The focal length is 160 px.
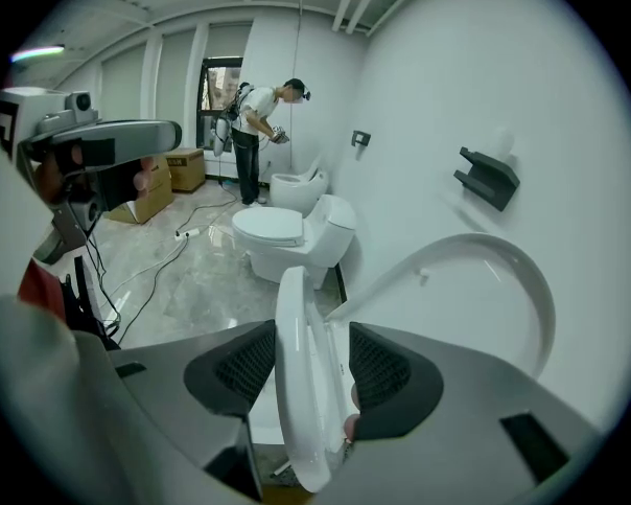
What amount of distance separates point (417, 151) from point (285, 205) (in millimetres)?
1358

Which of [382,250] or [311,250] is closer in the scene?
[382,250]

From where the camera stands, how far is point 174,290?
829 mm

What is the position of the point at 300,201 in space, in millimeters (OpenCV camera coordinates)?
(-163, -552, 1643)

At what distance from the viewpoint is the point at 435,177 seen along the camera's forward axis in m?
0.484

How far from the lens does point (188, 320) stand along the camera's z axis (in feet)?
2.438

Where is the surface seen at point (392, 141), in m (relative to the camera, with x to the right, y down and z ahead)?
(0.449, -0.640, 0.746)

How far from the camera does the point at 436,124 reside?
441 millimetres

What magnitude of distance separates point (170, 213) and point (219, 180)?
1067mm

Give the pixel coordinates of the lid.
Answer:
(490, 298)

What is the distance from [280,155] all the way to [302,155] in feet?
1.048

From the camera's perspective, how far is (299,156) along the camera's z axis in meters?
1.967

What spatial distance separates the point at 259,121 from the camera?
1175 millimetres

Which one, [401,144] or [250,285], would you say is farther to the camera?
[250,285]

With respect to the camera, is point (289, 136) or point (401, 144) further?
point (289, 136)

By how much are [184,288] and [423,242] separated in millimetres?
1365

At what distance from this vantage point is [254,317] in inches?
35.69

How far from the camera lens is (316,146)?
1868mm

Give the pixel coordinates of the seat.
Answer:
(296, 402)
